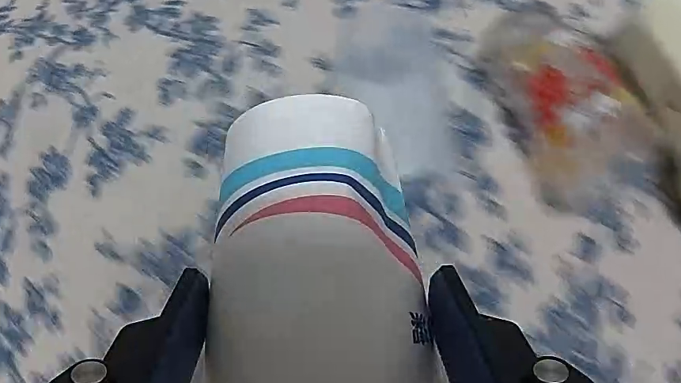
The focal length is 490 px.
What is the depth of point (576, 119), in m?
0.208
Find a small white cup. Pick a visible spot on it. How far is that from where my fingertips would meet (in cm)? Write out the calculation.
Where the fingertips would meet: pixel (321, 281), depth ~ 13.1 cm
Small white cup: pixel (319, 340), depth ~ 9.9 cm
Forward = object depth - fingertip depth = 9.9 - 13.1 = -3.2 cm
Right of the fingertips ~ 0.0 cm
Down from the fingertips ~ 0.5 cm
Straight-line distance = sqrt(forward**2 + right**2 + down**2) = sqrt((-3.2)**2 + 0.0**2 + 0.5**2) = 3.2 cm
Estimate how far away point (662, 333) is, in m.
0.205
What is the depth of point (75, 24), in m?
0.302
